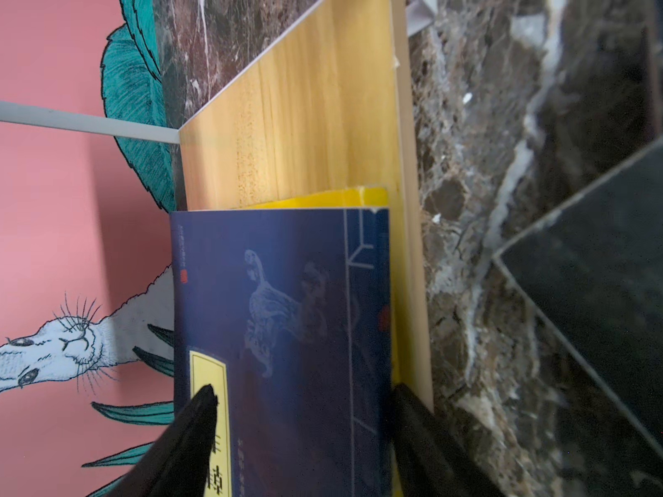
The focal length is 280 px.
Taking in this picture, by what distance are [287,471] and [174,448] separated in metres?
0.072

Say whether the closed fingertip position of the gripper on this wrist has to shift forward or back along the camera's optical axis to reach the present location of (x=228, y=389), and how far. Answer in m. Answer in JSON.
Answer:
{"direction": "forward", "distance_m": 0.046}

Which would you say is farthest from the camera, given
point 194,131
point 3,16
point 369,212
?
point 3,16

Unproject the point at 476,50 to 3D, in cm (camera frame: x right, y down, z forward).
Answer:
(5.5, -7.2, 11.3)

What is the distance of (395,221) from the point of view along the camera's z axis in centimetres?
10.3

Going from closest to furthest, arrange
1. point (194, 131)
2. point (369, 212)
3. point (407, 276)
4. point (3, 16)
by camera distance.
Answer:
1. point (369, 212)
2. point (407, 276)
3. point (194, 131)
4. point (3, 16)

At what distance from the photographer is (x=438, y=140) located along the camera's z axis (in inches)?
4.97

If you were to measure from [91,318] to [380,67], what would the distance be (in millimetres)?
380

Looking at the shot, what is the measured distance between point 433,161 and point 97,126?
227mm

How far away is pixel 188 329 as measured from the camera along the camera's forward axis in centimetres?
15.8

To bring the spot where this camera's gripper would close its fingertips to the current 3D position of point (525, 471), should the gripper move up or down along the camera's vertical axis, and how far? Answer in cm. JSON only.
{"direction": "down", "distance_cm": 3.5}

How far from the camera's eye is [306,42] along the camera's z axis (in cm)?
12.0

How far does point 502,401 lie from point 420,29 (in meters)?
0.151

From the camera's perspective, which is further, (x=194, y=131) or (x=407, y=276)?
(x=194, y=131)

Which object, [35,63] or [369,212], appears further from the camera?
[35,63]

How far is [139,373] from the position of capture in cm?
33.2

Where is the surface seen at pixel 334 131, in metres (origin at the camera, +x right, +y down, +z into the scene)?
(0.001, -0.046, 0.116)

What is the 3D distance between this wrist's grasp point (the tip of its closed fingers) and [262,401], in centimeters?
3.9

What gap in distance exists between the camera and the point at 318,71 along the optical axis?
4.62 inches

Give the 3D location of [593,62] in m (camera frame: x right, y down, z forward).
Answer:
(0.080, -0.054, 0.094)

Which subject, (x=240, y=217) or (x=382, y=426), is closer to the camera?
(x=382, y=426)

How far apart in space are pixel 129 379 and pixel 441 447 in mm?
390

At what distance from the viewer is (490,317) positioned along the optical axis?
4.83 inches

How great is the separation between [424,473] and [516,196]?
9.2 centimetres

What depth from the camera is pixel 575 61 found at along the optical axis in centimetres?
9.6

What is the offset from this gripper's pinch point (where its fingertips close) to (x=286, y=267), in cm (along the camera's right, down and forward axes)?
(-0.7, -4.1, 1.0)

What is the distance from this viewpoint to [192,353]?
0.158 m
